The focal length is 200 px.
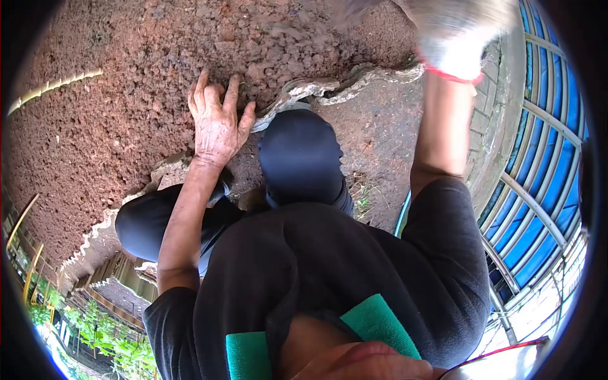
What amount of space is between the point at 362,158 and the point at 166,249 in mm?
741

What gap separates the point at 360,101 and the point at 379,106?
0.090 metres

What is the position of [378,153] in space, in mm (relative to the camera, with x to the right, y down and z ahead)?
(350, -141, 775)

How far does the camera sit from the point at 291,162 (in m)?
0.233

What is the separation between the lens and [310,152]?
231 millimetres

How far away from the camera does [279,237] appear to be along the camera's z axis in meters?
0.206

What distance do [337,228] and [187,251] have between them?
0.231 meters

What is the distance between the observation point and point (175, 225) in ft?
0.847

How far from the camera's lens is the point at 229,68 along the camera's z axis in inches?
11.21

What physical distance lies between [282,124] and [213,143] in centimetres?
12.3

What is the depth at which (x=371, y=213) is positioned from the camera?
0.957 metres

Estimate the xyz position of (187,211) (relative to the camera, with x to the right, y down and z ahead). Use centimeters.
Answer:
(-17.1, 3.9, 26.7)

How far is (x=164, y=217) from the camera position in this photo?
30.1 centimetres

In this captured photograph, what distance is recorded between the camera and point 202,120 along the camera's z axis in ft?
0.851

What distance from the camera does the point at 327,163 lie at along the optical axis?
25.7 cm

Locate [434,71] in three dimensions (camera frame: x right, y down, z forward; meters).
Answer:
(0.111, -0.093, 0.107)
